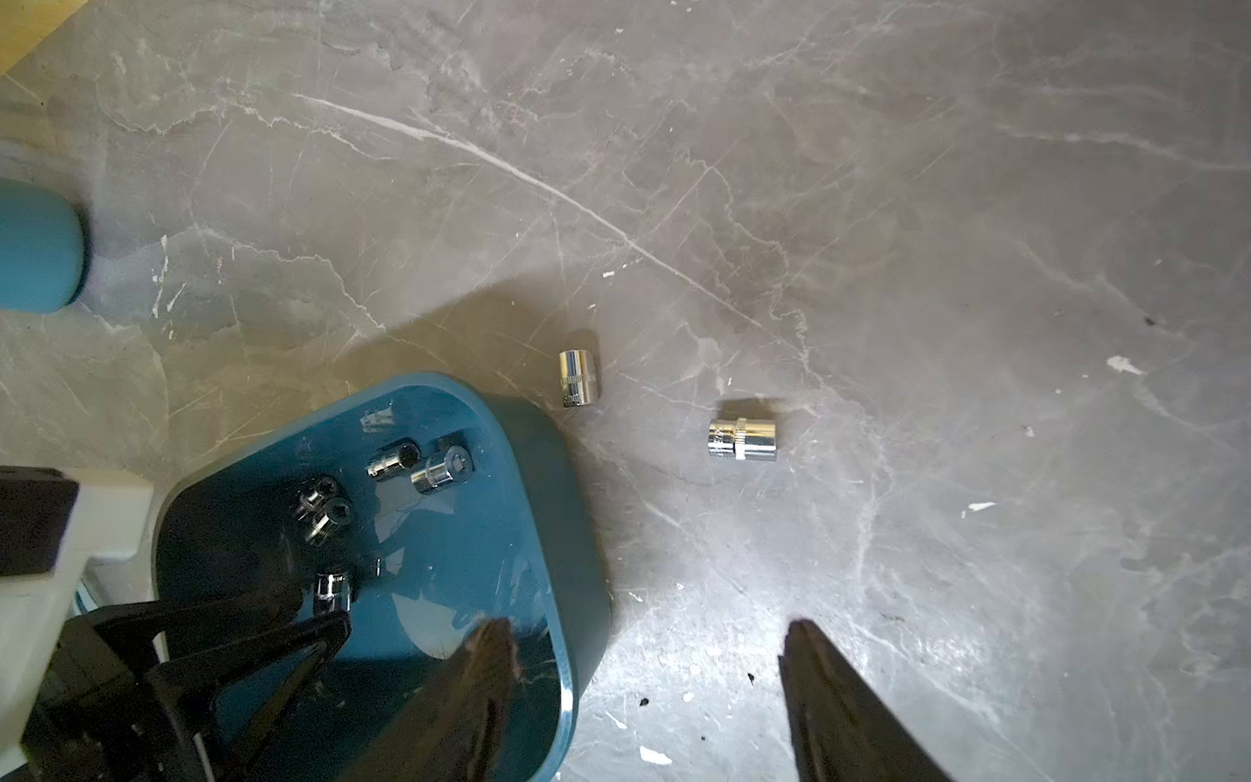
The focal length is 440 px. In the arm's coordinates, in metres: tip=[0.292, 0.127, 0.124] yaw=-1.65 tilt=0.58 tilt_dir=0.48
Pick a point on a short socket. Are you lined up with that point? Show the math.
Short socket: pixel (580, 384)
Going straight down, the gripper lands at: (719, 512)
Offset right in the image ≈ -0.065 m
Offset up in the image ≈ 0.056 m
Image right, in the arm's axes = (cos(yaw), sin(yaw)) = (cos(-1.65), sin(-1.65)) = (-0.079, -0.997)
Image up, in the arm's axes = (-sin(yaw), cos(yaw)) = (0.997, -0.079)
Move = offset right * image right + offset up * image up = -0.065 * (-0.079, -0.997) + 0.056 * (0.997, -0.079) = (0.061, 0.060) m
Goal = tip + move = (0.292, 0.127) + (0.061, 0.060) = (0.353, 0.187) m
Length of the move = sqrt(0.061^2 + 0.060^2) = 0.086 m
Lined up (within 0.02 m)? 0.086 >= 0.02, so no
